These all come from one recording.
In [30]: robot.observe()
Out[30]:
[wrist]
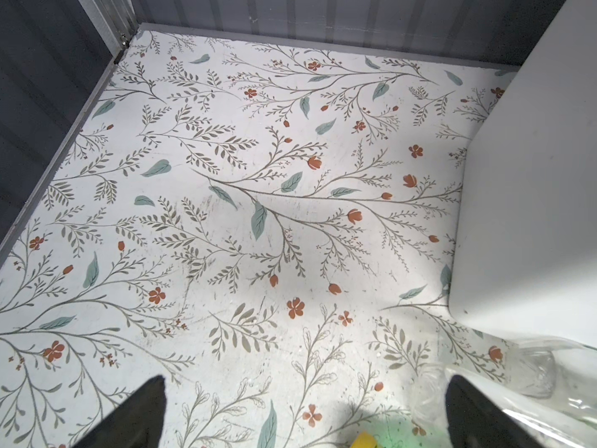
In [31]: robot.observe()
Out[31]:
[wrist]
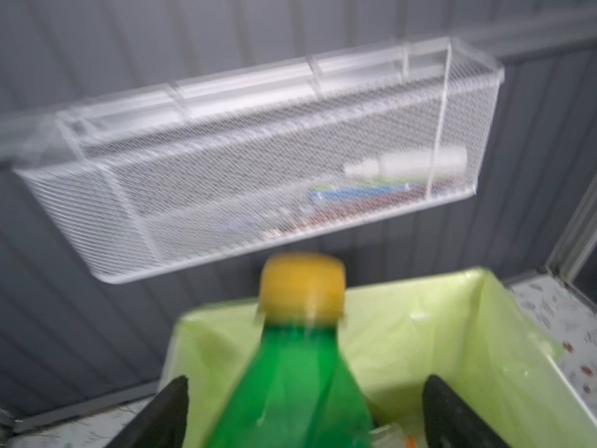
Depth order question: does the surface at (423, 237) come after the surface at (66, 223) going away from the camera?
yes
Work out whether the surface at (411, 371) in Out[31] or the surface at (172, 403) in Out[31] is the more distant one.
The surface at (411, 371) in Out[31], I'd say.
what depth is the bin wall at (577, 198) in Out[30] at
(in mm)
Roughly 135 mm.
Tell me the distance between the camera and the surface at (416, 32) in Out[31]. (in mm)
It's about 316 mm away.
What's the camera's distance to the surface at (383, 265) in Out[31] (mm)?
528 mm or so.
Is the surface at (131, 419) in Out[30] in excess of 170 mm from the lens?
no
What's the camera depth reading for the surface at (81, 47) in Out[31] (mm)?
Around 268 mm.
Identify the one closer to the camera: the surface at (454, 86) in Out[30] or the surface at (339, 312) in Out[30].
The surface at (339, 312) in Out[30], I think.
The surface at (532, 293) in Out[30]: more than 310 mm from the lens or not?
no
